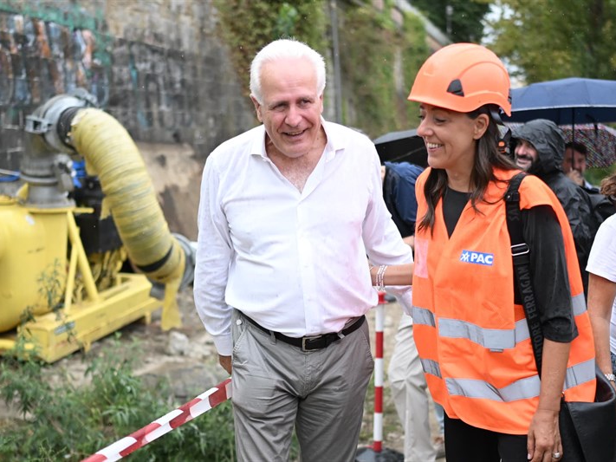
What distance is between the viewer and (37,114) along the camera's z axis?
659 centimetres

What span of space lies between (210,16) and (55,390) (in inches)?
404

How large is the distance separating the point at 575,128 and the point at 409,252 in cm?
353

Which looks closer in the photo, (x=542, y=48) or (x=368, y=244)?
(x=368, y=244)

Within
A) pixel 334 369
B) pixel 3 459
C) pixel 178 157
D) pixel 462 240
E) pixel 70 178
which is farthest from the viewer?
pixel 178 157

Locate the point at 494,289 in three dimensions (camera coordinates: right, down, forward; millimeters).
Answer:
(565, 179, 2280)

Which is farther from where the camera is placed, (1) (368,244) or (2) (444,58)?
(1) (368,244)

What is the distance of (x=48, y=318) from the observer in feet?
22.3

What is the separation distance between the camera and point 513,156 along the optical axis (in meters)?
4.12

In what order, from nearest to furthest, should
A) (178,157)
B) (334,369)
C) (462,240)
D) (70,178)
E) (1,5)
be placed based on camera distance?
(462,240), (334,369), (70,178), (1,5), (178,157)

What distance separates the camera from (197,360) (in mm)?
7498

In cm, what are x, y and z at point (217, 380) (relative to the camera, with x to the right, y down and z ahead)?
(-73, 120, 610)

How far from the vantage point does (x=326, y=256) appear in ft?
9.10

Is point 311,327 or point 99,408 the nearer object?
point 311,327

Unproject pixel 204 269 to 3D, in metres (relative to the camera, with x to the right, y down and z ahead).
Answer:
(-0.40, 0.15, 2.91)

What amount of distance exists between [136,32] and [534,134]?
8.75m

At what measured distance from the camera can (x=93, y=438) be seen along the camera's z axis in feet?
14.5

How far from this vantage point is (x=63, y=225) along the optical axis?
23.1 feet

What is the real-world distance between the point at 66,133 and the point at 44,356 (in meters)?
1.93

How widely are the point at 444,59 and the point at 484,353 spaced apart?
3.07 ft

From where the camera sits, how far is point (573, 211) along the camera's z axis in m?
3.90

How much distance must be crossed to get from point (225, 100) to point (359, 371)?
38.8ft

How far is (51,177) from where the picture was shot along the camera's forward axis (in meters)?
6.91
